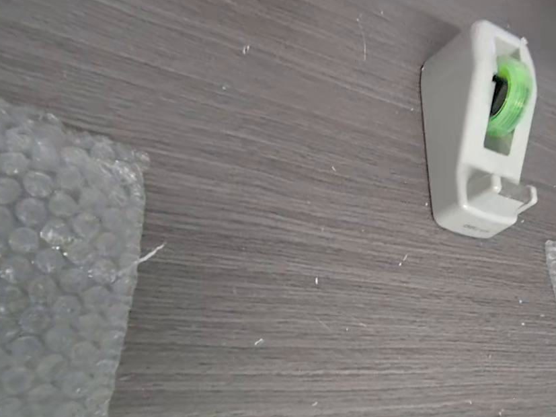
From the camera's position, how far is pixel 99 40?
0.742 ft

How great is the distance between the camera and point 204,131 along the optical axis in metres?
0.232

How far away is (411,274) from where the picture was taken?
0.252 meters

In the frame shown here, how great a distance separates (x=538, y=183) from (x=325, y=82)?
18.7cm

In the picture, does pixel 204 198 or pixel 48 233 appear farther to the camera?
pixel 204 198

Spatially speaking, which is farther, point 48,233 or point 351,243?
point 351,243

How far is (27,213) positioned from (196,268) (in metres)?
0.065

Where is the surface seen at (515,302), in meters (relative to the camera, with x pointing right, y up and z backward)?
(0.158, -0.058, -0.277)

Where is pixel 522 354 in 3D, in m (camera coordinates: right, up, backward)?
(0.157, -0.087, -0.265)

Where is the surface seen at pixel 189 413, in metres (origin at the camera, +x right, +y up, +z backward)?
(-0.035, -0.079, -0.182)

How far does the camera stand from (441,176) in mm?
270

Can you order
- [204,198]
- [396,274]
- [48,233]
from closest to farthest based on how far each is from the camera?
[48,233], [204,198], [396,274]

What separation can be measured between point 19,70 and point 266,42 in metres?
0.122

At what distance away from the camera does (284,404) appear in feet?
0.647

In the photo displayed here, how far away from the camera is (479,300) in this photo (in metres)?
0.266

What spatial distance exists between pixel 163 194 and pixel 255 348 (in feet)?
0.251

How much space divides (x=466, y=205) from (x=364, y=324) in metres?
0.092

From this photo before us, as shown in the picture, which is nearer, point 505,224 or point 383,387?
point 383,387

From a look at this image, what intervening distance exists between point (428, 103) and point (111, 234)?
0.688 ft

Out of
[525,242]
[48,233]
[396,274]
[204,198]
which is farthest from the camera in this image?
[525,242]

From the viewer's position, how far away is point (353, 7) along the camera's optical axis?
309 millimetres

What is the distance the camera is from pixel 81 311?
0.178 meters

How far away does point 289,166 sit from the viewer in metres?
0.245
